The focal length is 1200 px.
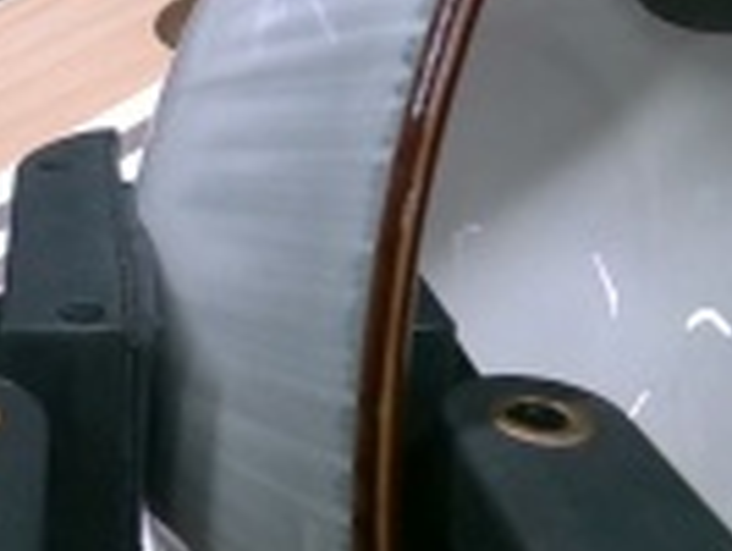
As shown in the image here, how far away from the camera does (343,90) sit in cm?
7.0

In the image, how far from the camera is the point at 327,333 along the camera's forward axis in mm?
69

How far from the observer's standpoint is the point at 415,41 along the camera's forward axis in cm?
6.6

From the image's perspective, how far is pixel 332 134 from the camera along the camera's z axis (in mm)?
70

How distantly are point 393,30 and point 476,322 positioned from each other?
0.276ft

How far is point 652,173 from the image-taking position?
0.499 ft

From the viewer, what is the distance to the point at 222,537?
78 millimetres

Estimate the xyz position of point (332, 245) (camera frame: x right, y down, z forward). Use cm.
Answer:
(-0.2, -0.2, 6.9)

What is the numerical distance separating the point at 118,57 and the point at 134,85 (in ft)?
0.070

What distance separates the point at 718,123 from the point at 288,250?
0.093 m

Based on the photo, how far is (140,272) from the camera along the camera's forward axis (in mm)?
85

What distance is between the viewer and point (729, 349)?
0.535 ft

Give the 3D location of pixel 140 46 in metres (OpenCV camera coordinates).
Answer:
(-0.086, -0.087, 0.448)

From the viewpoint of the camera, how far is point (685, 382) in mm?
163

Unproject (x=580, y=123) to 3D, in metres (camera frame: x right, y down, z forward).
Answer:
(0.023, -0.017, 0.144)
